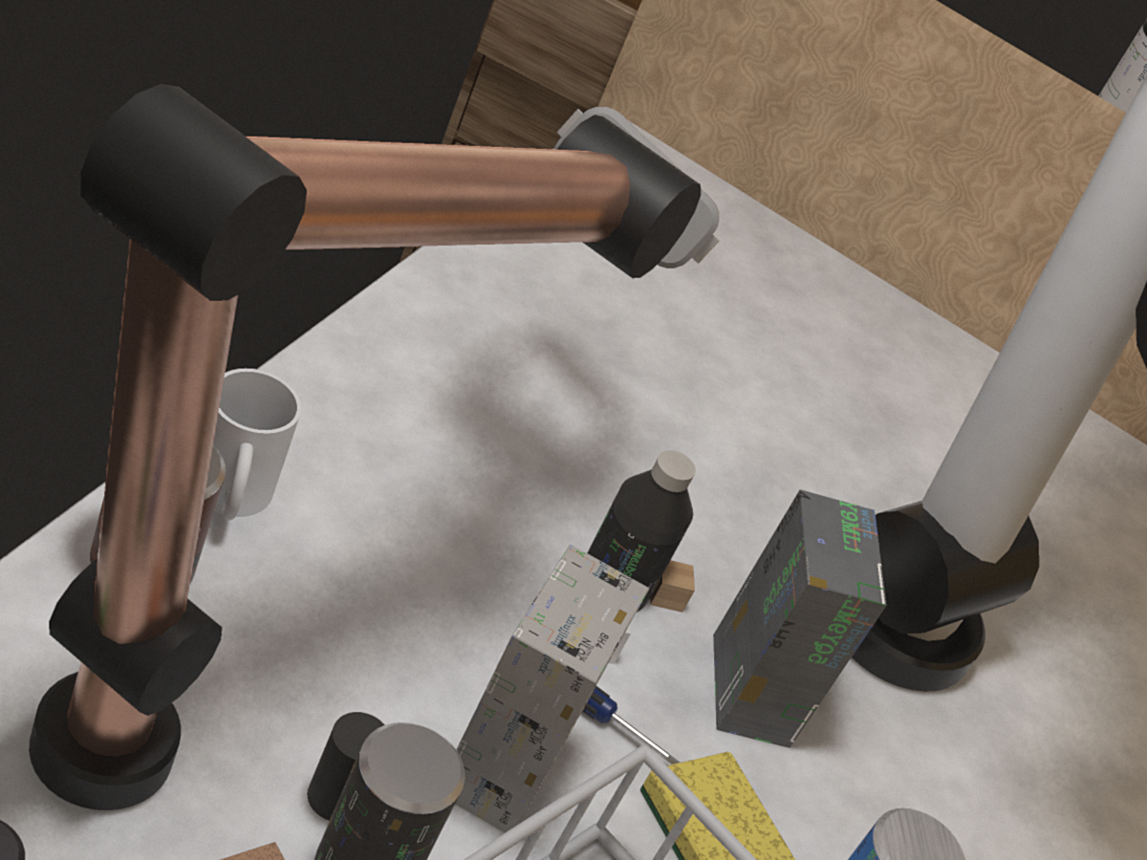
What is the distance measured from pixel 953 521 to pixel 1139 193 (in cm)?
30.1

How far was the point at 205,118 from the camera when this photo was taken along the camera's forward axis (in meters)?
0.857

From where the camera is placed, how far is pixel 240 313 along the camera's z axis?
253.1 centimetres

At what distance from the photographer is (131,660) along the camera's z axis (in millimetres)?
1104

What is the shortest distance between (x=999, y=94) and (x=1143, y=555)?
0.449 meters

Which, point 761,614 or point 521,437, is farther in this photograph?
point 521,437

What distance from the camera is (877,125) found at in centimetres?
185.3

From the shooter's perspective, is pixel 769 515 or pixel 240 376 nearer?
pixel 240 376

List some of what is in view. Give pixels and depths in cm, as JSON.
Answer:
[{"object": "bottle", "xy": [647, 521], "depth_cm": 140.3}, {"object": "can", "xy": [395, 796], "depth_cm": 112.3}]

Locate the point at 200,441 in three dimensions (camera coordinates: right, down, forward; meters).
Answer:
(-0.193, 0.006, 0.981)

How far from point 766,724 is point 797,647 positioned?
0.088 meters

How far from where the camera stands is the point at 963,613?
1.467 metres

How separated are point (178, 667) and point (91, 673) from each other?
57 millimetres

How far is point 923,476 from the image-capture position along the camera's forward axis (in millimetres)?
1721

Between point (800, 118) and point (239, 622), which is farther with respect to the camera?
point (800, 118)

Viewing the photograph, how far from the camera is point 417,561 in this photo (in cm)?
143.6

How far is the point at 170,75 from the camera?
2.860 m

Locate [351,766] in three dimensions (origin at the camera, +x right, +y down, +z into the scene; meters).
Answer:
(-0.141, 0.214, 1.206)
